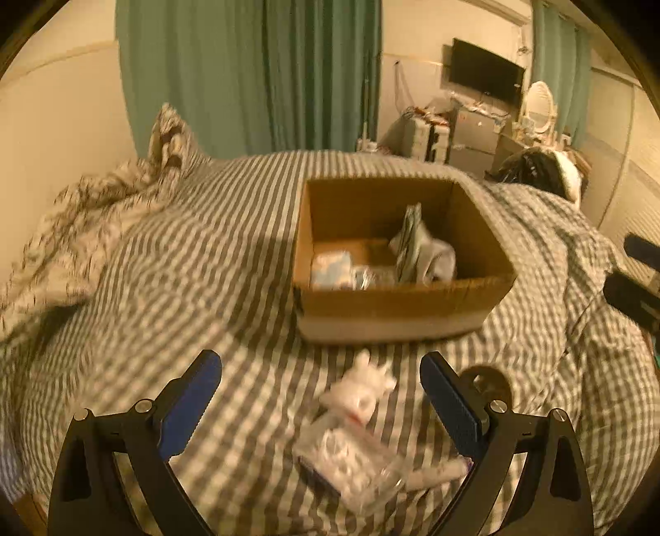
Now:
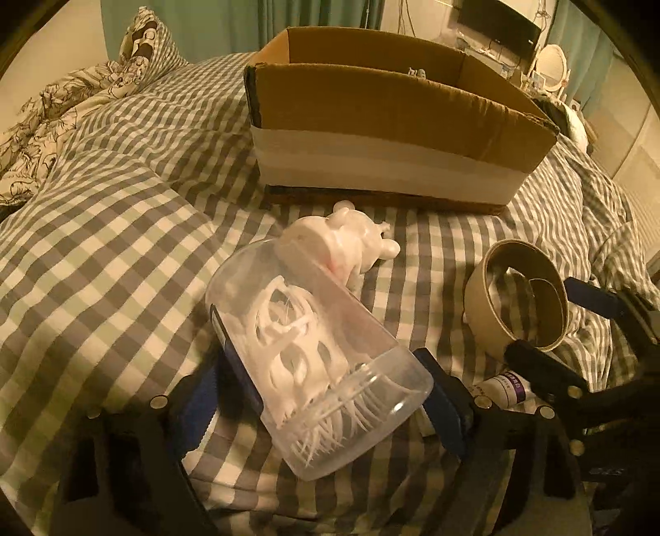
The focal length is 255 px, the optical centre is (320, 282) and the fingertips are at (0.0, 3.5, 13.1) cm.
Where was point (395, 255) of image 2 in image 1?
[393, 387]
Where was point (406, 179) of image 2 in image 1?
[400, 334]
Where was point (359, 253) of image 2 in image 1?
[370, 399]
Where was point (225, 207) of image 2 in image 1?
[279, 354]
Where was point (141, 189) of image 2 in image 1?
[223, 351]
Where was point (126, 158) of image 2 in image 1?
[196, 309]
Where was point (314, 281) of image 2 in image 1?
[347, 427]
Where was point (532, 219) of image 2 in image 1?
[503, 328]
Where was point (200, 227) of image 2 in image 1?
[267, 377]
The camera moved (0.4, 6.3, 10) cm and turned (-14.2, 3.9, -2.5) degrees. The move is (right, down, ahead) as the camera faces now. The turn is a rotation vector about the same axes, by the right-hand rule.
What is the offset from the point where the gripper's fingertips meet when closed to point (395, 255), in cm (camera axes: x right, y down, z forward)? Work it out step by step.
Match in image 1: (393, 387)
Lens distortion: too large to triangulate
Estimated depth ≈ 16.4 cm
Right of the camera ≈ 5.0 cm
Down from the camera ≈ -1.8 cm
Offset = (right, down, depth) - fingertips = (5.0, -1.8, 16.4) - (0.0, 3.5, 13.1) = (5.0, -5.3, 3.3) cm
If I closed now, would that point be between the fingertips? no
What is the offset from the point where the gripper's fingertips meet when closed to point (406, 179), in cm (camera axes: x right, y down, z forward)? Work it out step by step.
Match in image 1: (400, 334)
Lens distortion: too large to triangulate
Estimated depth ≈ 15.6 cm
Right of the camera ≈ 5.8 cm
Down from the camera ≈ -7.0 cm
Offset = (right, down, depth) - fingertips = (5.8, -7.0, 15.6) - (0.0, 3.5, 13.1) = (5.8, -10.5, 2.5) cm
If I closed now, would that point be between the fingertips? no
